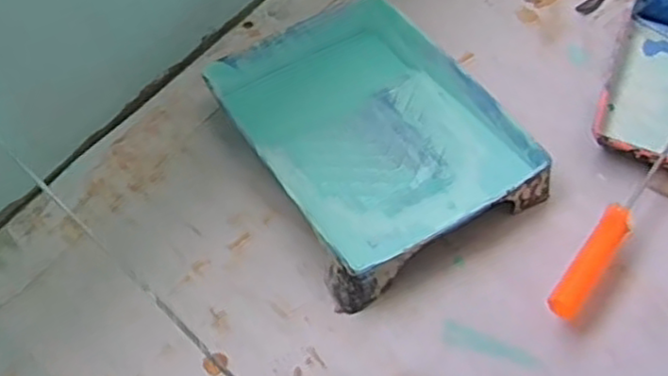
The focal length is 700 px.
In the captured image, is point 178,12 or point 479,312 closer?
point 479,312

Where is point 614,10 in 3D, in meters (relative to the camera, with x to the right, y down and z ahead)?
(0.376, -0.241, 0.971)

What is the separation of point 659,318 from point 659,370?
53 millimetres

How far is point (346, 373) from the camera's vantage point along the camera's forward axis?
0.71 m

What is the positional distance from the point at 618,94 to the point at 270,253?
0.47 m

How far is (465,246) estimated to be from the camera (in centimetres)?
78.8

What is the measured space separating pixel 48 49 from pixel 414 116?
1.405 feet

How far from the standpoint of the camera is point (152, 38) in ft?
2.83

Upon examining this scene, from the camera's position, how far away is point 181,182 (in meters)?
0.84

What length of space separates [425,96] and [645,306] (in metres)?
0.33

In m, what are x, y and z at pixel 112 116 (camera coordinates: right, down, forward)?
(-0.281, -0.090, 0.856)

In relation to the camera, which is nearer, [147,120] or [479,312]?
[479,312]

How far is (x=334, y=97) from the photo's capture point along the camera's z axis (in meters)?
0.87

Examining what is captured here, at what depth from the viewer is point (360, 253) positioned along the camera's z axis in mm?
740

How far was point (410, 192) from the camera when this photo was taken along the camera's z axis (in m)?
0.79

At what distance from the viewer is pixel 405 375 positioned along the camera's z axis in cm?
70.9

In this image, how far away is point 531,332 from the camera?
2.423ft

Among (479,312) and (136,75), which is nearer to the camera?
(479,312)

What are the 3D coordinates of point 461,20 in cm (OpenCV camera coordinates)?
(17.7, -23.7, 99.0)

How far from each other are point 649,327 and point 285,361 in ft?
1.19

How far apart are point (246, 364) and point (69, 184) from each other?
11.99 inches
